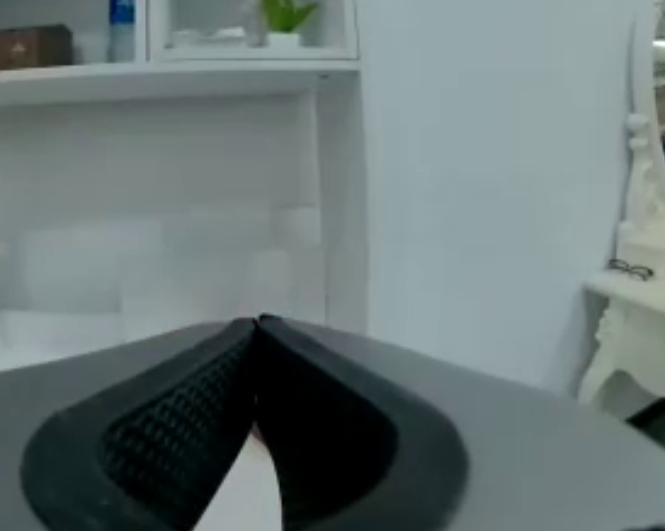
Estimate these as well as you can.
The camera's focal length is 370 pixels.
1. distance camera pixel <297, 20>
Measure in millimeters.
About 502 millimetres.
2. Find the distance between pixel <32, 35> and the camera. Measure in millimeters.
About 335 millimetres.
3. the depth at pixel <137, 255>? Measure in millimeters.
About 665 millimetres.
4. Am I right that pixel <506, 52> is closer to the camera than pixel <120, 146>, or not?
No.
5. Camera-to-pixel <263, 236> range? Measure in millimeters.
About 729 millimetres.
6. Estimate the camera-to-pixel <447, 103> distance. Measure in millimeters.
About 700 millimetres.
